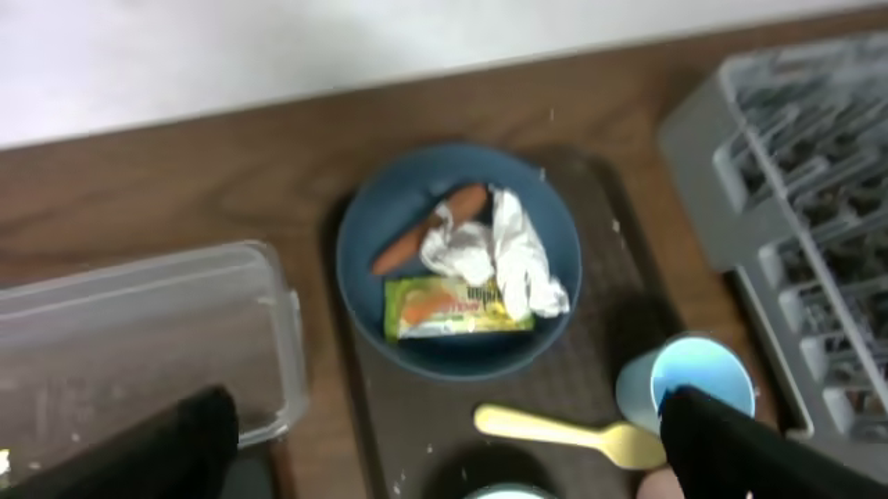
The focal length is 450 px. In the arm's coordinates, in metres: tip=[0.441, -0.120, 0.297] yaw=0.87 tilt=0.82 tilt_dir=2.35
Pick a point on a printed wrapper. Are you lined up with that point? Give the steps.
Printed wrapper: pixel (455, 305)
Going straight down, the gripper lands at: (410, 415)
Gap right in the image ≈ 0.033 m
Gap up in the image ≈ 0.088 m
Image right, in the arm's axes = (cos(yaw), sin(yaw)) = (cos(0.87), sin(0.87)) = (0.645, 0.764)
Image up, in the arm's axes = (-sin(yaw), cos(yaw)) = (-0.764, 0.645)
Move = gap right · image right + gap up · image up = 0.033 · (0.645, 0.764) + 0.088 · (-0.764, 0.645) = (-0.046, 0.082) m
Target = tip + move = (0.441, -0.120) + (-0.046, 0.082) = (0.395, -0.038) m
Length of the move = √((-0.046)² + 0.082²) = 0.094 m
Lined up (within 0.02 m)? 0.094 ≥ 0.02, so no
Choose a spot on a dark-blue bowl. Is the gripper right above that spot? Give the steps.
Dark-blue bowl: pixel (458, 352)
Going straight down, the gripper lands at: (410, 415)
Gap right in the image ≈ 0.038 m
Gap up in the image ≈ 0.052 m
Image right, in the arm's axes = (cos(yaw), sin(yaw)) = (cos(0.87), sin(0.87)) = (0.645, 0.764)
Image up, in the arm's axes = (-sin(yaw), cos(yaw)) = (-0.764, 0.645)
Move = gap right · image right + gap up · image up = 0.038 · (0.645, 0.764) + 0.052 · (-0.764, 0.645) = (-0.015, 0.063) m
Target = tip + move = (0.441, -0.120) + (-0.015, 0.063) = (0.426, -0.057) m
Length of the move = √((-0.015)² + 0.063²) = 0.065 m
Lined up (within 0.02 m)? 0.065 ≥ 0.02, so no
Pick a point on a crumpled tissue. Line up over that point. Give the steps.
Crumpled tissue: pixel (501, 257)
Going straight down, the gripper lands at: (410, 415)
Gap right in the image ≈ 0.067 m
Gap up in the image ≈ 0.122 m
Image right, in the arm's axes = (cos(yaw), sin(yaw)) = (cos(0.87), sin(0.87)) = (0.645, 0.764)
Image up, in the arm's axes = (-sin(yaw), cos(yaw)) = (-0.764, 0.645)
Move = gap right · image right + gap up · image up = 0.067 · (0.645, 0.764) + 0.122 · (-0.764, 0.645) = (-0.050, 0.130) m
Target = tip + move = (0.441, -0.120) + (-0.050, 0.130) = (0.391, 0.010) m
Length of the move = √((-0.050)² + 0.130²) = 0.139 m
Lined up before the move (within 0.02 m)? 0.139 ≥ 0.02, so no
